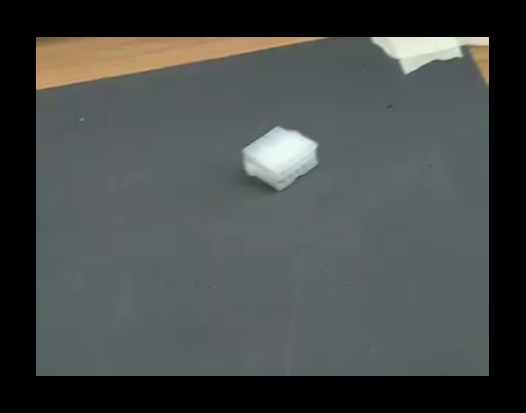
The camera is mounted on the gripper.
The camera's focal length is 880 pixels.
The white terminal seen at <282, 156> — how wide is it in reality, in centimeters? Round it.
3 centimetres

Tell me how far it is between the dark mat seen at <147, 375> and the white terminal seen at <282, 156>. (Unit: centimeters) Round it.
12 centimetres

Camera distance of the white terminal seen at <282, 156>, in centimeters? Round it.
39 centimetres

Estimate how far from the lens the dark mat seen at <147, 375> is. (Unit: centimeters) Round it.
33 centimetres

